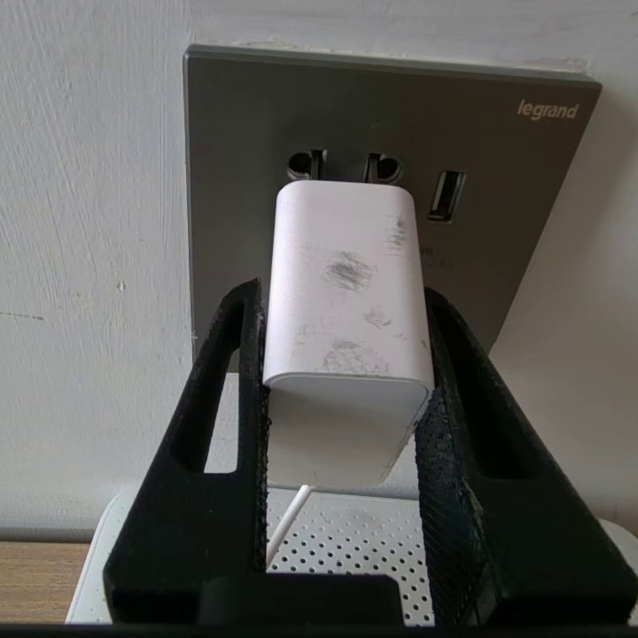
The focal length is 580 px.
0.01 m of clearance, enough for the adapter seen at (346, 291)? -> no
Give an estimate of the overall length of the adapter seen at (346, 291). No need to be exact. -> about 7 cm
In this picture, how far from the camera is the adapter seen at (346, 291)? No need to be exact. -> about 11 cm
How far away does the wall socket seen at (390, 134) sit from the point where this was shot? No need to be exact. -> about 13 cm
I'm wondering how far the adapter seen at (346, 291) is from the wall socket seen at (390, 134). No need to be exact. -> about 4 cm
